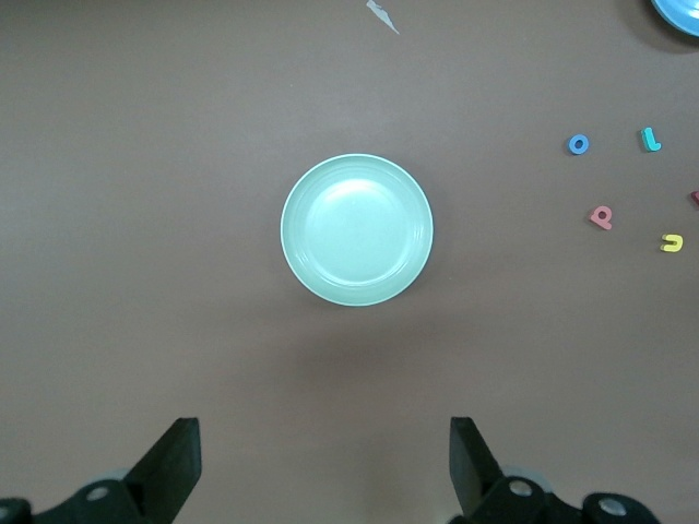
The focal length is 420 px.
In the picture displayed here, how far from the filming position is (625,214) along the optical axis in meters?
0.569

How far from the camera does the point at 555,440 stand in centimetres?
62.2

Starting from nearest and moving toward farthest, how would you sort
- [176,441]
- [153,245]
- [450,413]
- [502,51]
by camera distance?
[176,441] → [502,51] → [153,245] → [450,413]

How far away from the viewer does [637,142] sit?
553 mm

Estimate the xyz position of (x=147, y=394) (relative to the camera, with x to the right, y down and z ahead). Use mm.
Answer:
(-298, 186, 612)

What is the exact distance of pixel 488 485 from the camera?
0.370ft

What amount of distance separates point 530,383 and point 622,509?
0.563 metres

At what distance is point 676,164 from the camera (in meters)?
0.558

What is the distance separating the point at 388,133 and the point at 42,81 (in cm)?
45.1

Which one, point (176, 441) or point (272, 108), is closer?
point (176, 441)

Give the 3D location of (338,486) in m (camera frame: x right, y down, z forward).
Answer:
(-0.022, 0.332, 0.636)

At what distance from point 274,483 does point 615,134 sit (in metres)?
0.687

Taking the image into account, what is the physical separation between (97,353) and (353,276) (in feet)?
1.257

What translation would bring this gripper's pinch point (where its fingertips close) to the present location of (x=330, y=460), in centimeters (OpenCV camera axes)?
(-2.3, 22.6, 46.4)

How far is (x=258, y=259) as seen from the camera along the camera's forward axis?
57.9 cm

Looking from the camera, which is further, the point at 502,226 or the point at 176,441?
the point at 502,226

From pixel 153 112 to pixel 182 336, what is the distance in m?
0.304

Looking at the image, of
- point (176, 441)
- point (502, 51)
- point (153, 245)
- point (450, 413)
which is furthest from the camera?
point (450, 413)

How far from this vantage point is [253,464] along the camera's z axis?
2.068ft

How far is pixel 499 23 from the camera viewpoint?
528 mm

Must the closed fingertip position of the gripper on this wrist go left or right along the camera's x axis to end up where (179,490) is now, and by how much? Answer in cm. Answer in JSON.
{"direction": "left", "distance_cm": 4.3}

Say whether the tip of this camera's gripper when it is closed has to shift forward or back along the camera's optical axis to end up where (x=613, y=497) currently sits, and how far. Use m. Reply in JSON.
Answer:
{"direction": "back", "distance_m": 0.067}

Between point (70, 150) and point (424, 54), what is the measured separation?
479mm

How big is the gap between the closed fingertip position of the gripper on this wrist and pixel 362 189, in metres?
0.430

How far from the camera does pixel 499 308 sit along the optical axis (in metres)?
0.590

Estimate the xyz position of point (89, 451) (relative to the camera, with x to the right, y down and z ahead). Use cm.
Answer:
(-39.5, 27.7, 62.7)
